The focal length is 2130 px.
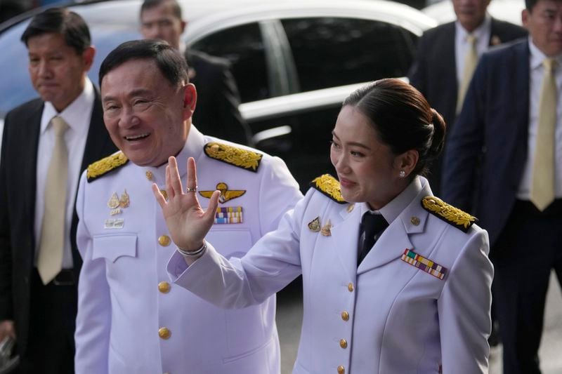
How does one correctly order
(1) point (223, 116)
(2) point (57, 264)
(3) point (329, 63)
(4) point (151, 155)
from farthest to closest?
1. (3) point (329, 63)
2. (1) point (223, 116)
3. (2) point (57, 264)
4. (4) point (151, 155)

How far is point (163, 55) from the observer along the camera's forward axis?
6238mm

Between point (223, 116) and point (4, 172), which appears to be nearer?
point (4, 172)

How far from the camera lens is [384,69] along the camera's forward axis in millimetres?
14141

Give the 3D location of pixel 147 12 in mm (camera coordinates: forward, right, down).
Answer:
(11695, -735, -961)

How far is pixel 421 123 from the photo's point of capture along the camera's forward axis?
555 centimetres

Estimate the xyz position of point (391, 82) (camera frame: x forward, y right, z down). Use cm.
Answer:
(557, 29, -27)

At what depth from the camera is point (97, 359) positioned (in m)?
6.74

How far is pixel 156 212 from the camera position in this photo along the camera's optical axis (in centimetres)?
649

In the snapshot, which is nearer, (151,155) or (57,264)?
(151,155)

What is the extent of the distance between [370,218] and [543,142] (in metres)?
3.41

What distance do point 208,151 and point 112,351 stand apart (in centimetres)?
68

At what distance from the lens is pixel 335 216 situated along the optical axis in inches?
231

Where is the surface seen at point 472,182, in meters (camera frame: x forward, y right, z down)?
(9.39, 0.84, -0.02)

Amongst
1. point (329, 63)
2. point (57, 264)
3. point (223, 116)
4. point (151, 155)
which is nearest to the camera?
point (151, 155)

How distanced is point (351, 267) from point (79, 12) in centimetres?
790

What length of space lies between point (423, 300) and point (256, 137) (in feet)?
23.1

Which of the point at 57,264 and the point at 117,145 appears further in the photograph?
the point at 57,264

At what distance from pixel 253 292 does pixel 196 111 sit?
5068mm

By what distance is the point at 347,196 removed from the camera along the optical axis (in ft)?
18.1

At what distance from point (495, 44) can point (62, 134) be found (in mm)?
4154

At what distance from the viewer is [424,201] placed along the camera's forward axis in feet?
18.7

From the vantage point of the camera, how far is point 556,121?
907cm
